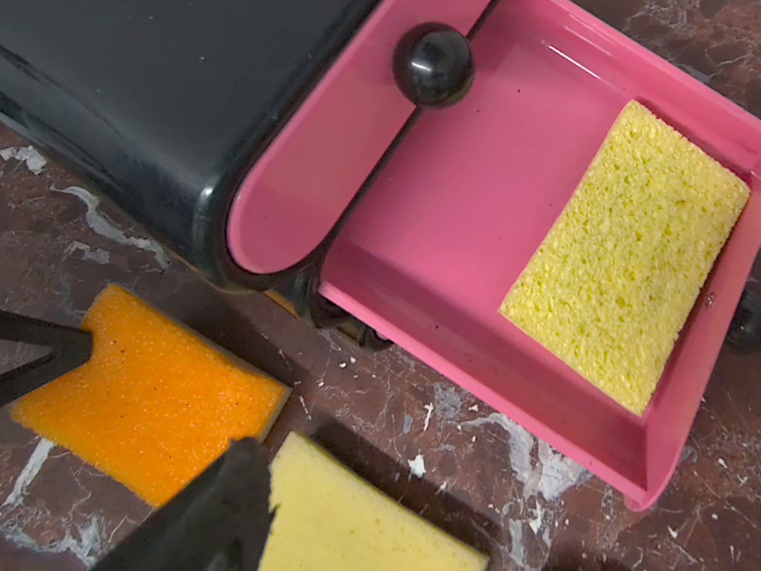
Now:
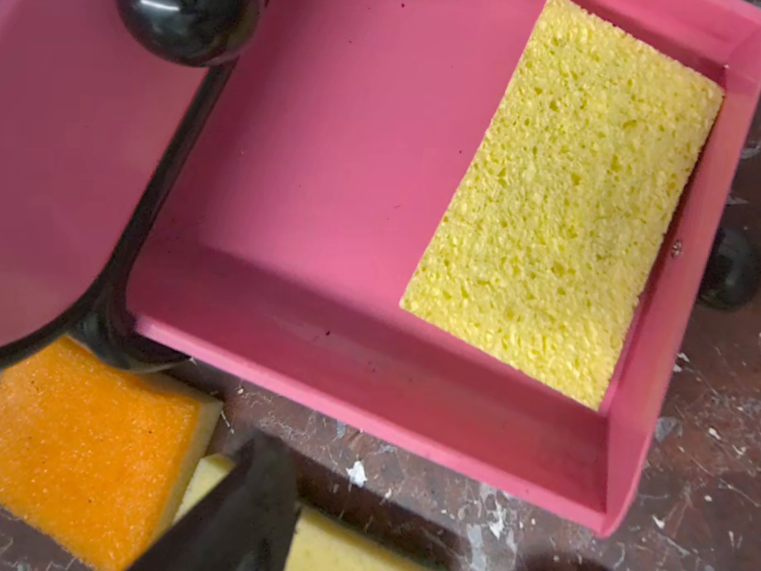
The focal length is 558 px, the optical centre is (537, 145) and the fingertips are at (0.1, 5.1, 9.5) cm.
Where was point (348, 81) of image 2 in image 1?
[473, 139]
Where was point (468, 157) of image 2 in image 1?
[560, 207]
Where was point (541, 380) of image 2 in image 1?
[599, 386]
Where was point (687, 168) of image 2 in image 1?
[720, 242]
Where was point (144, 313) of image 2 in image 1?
[326, 279]
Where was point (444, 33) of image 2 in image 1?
[547, 115]
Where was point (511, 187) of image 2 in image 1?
[591, 234]
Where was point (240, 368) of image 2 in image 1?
[388, 330]
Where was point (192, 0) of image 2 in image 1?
[441, 67]
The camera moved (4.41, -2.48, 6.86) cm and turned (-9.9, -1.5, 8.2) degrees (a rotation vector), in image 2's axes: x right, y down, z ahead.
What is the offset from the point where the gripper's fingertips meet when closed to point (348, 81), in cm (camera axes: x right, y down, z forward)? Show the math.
Match in image 1: (473, 139)
Lens distortion: small
With the camera's turn undone = (473, 139) rotated by (9.9, 1.5, -8.2) degrees = (480, 50)
Disparity in x = 480 - 348 = 132 px
Pixels from centre = 480 - 537 = -57 px
Depth = (focal length * move right - pixels from centre * move ahead) / disparity = (558 * 4.41 - (-57) * 6.86) / 132 = (2460.78 - (-391.02)) / 132 = 2851.8 / 132 = 21.6 cm
Right of the camera: about -7.3 cm
Down from the camera: about -2.3 cm
Offset = (right, down, depth) - fingertips = (-7.3, -2.3, 21.6) - (0.1, 5.1, 9.5) = (-7.4, -7.4, 12.1) cm
Between the fingers? no
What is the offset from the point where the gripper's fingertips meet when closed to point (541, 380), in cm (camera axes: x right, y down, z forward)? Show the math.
Match in image 1: (599, 386)
Lens distortion: small
With the camera's turn undone = (599, 386) rotated by (9.9, 1.5, -8.2) degrees = (635, 268)
Disparity in y = 268 - 380 = -112 px
Pixels from centre = 268 - 145 = 123 px
Depth = (focal length * move down - pixels from centre * move ahead) / disparity = (558 * (-2.48) - 123 * 6.86) / (-112) = (-1383.84 - 843.78) / (-112) = -2227.62 / (-112) = 19.9 cm
Right of the camera: about 0.2 cm
Down from the camera: about 7.8 cm
Offset = (right, down, depth) - fingertips = (0.2, 7.8, 19.9) - (0.1, 5.1, 9.5) = (0.1, 2.7, 10.4) cm
Between the fingers? no
